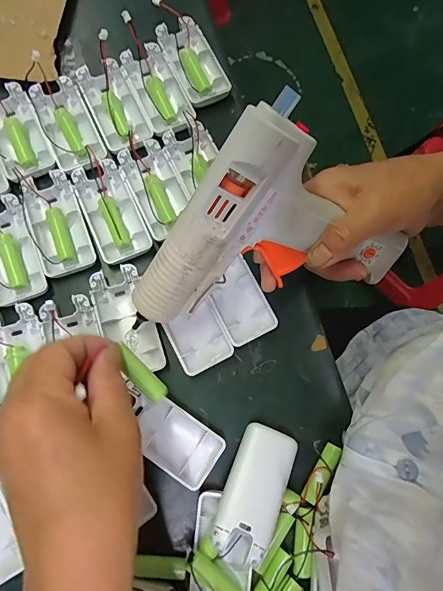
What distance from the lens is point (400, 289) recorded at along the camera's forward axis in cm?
98.5

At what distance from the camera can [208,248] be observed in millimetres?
266

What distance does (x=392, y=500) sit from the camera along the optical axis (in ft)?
0.845

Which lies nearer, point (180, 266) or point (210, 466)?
point (180, 266)

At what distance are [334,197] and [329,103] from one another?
3.634 feet

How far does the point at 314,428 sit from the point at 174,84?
34.7 centimetres

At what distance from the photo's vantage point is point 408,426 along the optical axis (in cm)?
27.0

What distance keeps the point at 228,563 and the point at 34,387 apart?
0.220 meters

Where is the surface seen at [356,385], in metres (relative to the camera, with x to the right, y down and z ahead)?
(0.130, 0.086, 0.371)

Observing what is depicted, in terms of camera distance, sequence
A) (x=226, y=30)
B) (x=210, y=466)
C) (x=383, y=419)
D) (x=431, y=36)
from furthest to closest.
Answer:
(x=431, y=36) > (x=226, y=30) > (x=210, y=466) > (x=383, y=419)

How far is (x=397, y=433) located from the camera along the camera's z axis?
0.271 meters

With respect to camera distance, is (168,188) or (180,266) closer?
(180,266)

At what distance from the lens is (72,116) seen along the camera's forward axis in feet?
1.212

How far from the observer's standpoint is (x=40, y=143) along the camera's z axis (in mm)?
360

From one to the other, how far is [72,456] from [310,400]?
0.719ft

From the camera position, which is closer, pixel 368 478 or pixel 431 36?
pixel 368 478

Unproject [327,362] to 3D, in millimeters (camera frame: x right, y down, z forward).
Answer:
(95, 60, 347)

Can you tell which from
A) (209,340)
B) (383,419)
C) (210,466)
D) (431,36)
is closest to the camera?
(383,419)

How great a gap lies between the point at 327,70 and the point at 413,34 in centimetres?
40.3

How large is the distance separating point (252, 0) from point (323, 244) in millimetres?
1255

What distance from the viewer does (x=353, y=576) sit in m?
0.234

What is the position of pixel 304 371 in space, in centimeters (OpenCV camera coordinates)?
(7.4, 6.8, 34.4)

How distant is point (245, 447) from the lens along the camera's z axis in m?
0.318
